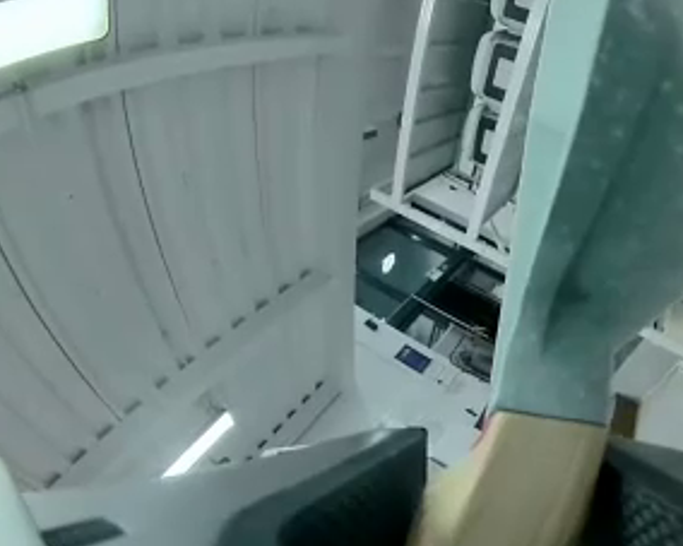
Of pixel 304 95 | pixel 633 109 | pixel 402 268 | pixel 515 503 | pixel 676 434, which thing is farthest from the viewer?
pixel 402 268

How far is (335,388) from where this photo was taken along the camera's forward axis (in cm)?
484.1

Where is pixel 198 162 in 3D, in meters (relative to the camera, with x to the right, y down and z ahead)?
(-0.817, -0.592, 2.118)

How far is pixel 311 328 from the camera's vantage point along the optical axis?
3.91m

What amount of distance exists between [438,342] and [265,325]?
3.07 metres

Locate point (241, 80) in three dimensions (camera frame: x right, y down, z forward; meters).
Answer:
(-0.607, -1.029, 2.013)

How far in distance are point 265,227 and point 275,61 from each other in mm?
1125

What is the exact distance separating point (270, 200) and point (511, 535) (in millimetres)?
2731

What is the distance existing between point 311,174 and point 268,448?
10.408ft

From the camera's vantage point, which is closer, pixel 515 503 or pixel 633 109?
pixel 633 109

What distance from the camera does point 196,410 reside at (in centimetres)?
307.9

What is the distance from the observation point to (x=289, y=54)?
6.057ft

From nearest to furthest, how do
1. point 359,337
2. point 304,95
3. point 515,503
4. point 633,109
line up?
1. point 633,109
2. point 515,503
3. point 304,95
4. point 359,337

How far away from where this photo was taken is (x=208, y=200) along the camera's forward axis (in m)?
2.31

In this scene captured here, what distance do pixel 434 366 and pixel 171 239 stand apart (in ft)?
12.46

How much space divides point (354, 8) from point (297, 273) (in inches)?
81.90

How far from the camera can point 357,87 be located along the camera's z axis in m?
2.41

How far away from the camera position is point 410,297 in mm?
5976

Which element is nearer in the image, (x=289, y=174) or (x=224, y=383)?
(x=289, y=174)

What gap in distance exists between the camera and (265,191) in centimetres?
260.2

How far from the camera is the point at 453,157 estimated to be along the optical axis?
1.98 m

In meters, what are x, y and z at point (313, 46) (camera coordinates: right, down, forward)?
(-0.229, -1.214, 1.915)

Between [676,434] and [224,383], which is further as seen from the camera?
[224,383]
